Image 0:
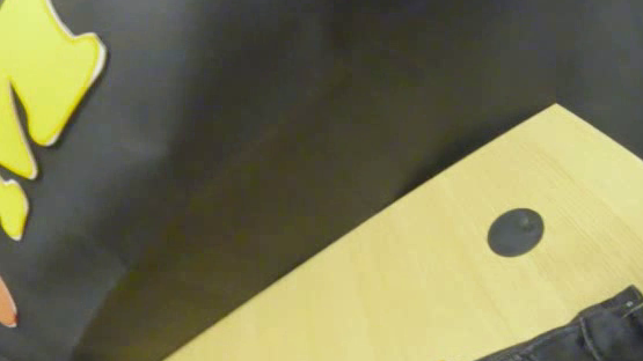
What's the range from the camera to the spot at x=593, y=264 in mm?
The z-distance from the camera to the spot at x=593, y=264 is 204 mm.
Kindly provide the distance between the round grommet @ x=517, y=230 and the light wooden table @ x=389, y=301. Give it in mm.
distance from the round grommet @ x=517, y=230 to the light wooden table @ x=389, y=301 is roughly 138 mm
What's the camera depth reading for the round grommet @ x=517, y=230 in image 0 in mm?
The depth of the round grommet @ x=517, y=230 in image 0 is 275 mm.
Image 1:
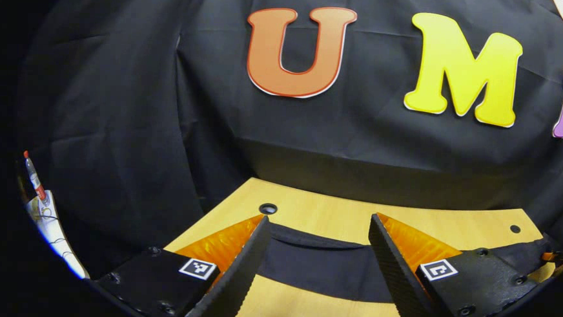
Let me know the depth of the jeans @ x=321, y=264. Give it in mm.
The distance from the camera to the jeans @ x=321, y=264 is 404 mm.
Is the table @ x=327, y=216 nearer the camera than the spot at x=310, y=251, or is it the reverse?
Looking at the table @ x=327, y=216 and the spot at x=310, y=251, what sits nearer the lens is the spot at x=310, y=251.
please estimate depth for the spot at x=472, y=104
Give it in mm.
In this image, the depth of the spot at x=472, y=104 is roughly 318 mm.
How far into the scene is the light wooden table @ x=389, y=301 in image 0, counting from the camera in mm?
In camera coordinates, the light wooden table @ x=389, y=301 in image 0 has a depth of 323 mm.
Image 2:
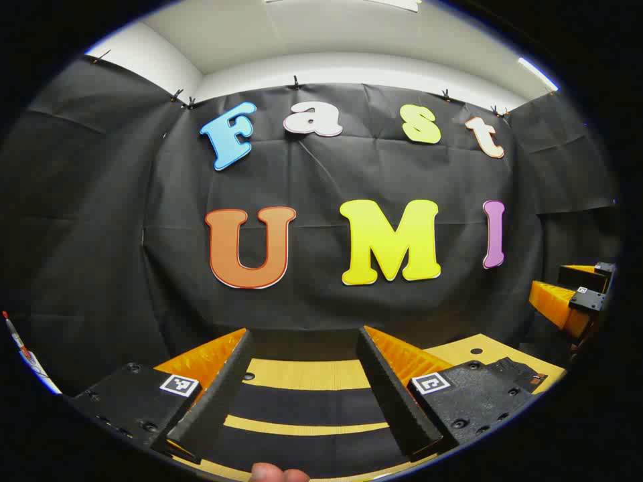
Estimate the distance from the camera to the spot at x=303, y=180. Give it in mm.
In camera coordinates, the spot at x=303, y=180 has a depth of 713 mm.
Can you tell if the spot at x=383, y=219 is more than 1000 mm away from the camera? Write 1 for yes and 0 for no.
0
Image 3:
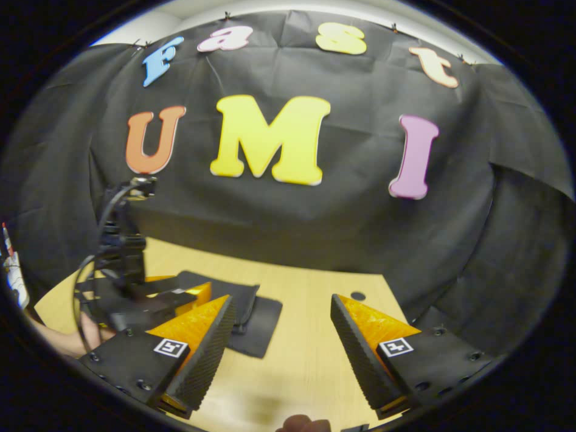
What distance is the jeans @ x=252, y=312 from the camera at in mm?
From the lens, the jeans @ x=252, y=312 are about 414 mm away.
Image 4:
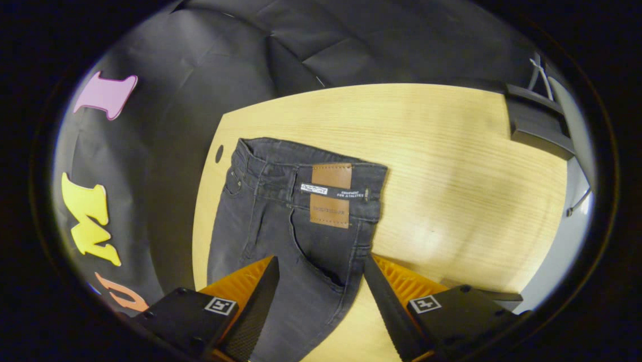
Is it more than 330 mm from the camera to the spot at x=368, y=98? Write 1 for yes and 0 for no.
0
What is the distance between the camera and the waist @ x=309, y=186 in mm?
The range from the camera to the waist @ x=309, y=186 is 180 mm.
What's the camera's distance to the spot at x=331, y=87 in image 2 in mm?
The range from the camera to the spot at x=331, y=87 in image 2 is 768 mm.
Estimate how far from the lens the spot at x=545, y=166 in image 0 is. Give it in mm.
The camera sees the spot at x=545, y=166 in image 0 at a depth of 301 mm.
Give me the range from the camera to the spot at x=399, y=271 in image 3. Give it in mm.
Relative to the camera, the spot at x=399, y=271 in image 3 sits at a depth of 556 mm.
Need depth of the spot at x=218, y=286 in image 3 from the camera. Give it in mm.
Judging by eye, the spot at x=218, y=286 in image 3 is 491 mm from the camera.
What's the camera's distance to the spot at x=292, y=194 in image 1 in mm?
The spot at x=292, y=194 in image 1 sits 669 mm from the camera.
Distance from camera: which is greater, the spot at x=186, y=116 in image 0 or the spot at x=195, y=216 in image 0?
Seen from the camera, of the spot at x=186, y=116 in image 0 and the spot at x=195, y=216 in image 0 the further one is the spot at x=195, y=216 in image 0.
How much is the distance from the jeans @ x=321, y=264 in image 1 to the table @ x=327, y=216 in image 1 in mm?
Taking depth into account, the jeans @ x=321, y=264 in image 1 and the table @ x=327, y=216 in image 1 are 189 mm apart.
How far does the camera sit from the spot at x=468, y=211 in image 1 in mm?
The camera depth at the spot at x=468, y=211 in image 1 is 458 mm.
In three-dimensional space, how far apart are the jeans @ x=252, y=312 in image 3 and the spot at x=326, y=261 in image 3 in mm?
The distance of the jeans @ x=252, y=312 in image 3 from the spot at x=326, y=261 in image 3 is about 289 mm.
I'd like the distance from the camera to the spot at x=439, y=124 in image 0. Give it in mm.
Looking through the camera, the spot at x=439, y=124 in image 0 is about 363 mm away.
